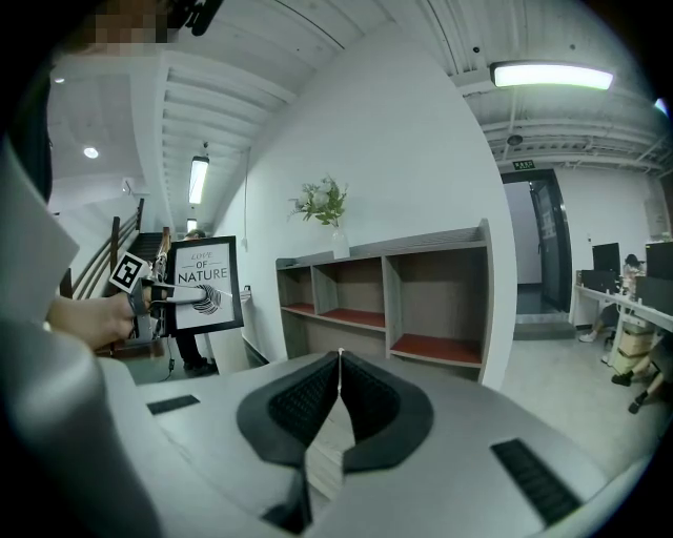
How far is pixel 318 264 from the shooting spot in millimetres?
603

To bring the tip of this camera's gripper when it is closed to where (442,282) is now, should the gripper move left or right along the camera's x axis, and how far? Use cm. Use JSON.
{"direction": "right", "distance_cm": 32.0}

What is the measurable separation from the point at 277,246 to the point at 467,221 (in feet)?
3.596

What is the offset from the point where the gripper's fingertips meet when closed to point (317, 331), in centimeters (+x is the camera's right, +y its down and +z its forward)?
(-11.0, 28.0, 72.7)

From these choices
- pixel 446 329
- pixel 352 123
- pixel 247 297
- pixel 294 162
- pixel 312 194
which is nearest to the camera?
pixel 446 329

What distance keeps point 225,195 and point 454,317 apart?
3.620 metres

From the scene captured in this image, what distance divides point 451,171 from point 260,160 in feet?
5.712

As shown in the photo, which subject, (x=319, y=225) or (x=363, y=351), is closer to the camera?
(x=363, y=351)

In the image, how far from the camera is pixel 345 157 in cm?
63.8

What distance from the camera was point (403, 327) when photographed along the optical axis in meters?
0.500

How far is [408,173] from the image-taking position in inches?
18.37

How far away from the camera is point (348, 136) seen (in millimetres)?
616

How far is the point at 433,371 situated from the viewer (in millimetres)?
418

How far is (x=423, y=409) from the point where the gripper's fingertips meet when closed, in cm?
7.3

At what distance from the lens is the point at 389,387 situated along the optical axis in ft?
0.201

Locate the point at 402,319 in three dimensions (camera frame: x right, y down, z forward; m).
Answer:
(0.213, 0.164, 0.496)

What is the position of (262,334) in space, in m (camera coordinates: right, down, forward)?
(-0.773, 0.649, 1.460)

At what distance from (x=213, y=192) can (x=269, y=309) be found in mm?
2819

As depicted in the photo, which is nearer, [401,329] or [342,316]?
[401,329]

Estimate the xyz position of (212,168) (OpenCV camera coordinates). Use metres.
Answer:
(-1.946, -1.594, 1.820)

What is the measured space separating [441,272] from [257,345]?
194.0cm

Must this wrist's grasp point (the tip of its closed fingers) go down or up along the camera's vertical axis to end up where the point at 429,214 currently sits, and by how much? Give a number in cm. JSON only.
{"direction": "up", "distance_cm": 22.8}

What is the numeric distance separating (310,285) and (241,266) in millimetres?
1428

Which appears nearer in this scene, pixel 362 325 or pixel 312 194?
pixel 362 325

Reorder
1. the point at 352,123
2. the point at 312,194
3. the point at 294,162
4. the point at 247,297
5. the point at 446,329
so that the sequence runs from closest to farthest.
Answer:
the point at 446,329 → the point at 312,194 → the point at 352,123 → the point at 294,162 → the point at 247,297

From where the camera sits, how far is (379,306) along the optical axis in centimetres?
58.0

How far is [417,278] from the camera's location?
47.8 centimetres
